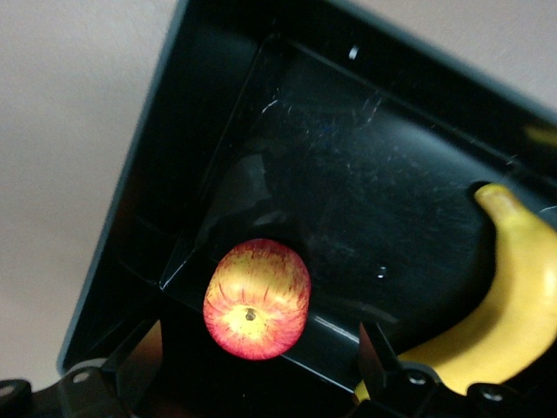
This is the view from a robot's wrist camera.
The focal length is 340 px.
width across the red-and-yellow streaked apple: 63 millimetres.
the red-and-yellow streaked apple near (257, 300) distance from the tray near (373, 173): 115 millimetres.
shallower of the tray and the red-and-yellow streaked apple: The red-and-yellow streaked apple.
estimated depth of the banana: 207 millimetres.
